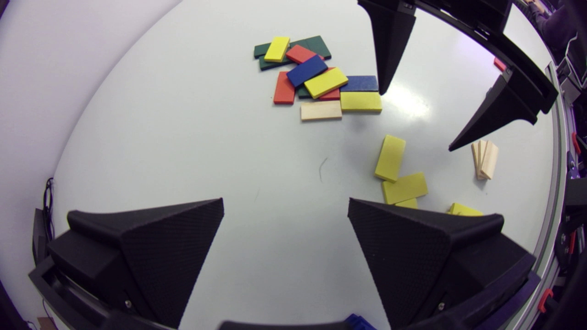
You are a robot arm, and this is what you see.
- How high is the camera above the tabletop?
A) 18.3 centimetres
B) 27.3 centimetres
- A
